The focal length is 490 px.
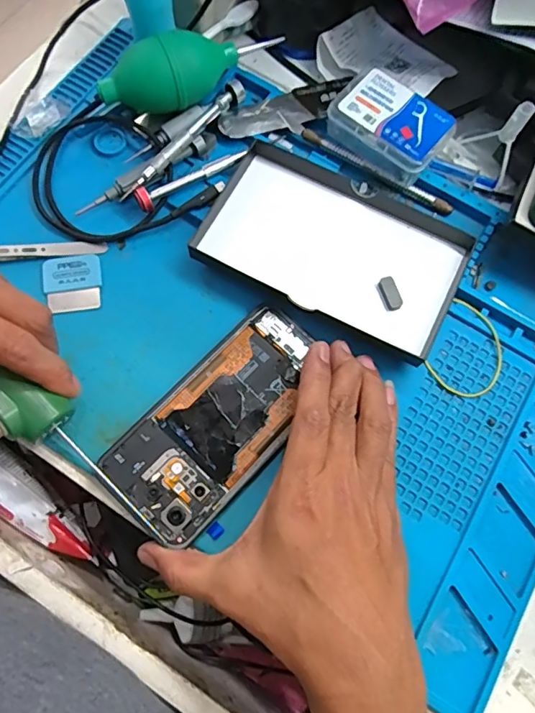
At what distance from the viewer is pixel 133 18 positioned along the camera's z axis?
0.356m

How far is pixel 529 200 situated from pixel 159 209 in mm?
267

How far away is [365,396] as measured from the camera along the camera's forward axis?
0.302 metres

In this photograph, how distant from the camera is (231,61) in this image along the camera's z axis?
1.211 ft

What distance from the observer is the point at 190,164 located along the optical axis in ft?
1.219

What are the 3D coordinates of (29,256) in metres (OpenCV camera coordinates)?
(-0.168, -0.071, 0.345)

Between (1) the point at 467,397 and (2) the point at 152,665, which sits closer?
(2) the point at 152,665

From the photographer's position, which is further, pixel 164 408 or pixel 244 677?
pixel 244 677

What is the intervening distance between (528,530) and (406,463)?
8.7 centimetres

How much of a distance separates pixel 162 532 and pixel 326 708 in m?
0.126

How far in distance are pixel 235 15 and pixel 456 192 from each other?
0.227m

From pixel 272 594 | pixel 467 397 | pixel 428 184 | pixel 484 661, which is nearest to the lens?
pixel 272 594

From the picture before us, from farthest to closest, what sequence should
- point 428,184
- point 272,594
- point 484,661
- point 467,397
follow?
point 428,184 → point 467,397 → point 484,661 → point 272,594

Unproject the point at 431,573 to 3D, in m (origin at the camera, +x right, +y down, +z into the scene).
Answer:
(0.101, 0.133, 0.299)

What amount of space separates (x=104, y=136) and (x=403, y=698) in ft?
1.336

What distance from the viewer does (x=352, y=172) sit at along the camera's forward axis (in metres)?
0.380

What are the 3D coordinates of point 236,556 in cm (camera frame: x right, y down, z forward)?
(-1.7, 11.0, 26.8)

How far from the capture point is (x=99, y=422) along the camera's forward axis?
31.7 cm

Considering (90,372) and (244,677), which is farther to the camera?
(244,677)

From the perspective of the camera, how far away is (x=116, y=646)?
29.9 centimetres

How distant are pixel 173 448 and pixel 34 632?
0.129 metres

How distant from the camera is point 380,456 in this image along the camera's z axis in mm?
285

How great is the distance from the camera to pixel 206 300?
1.139ft
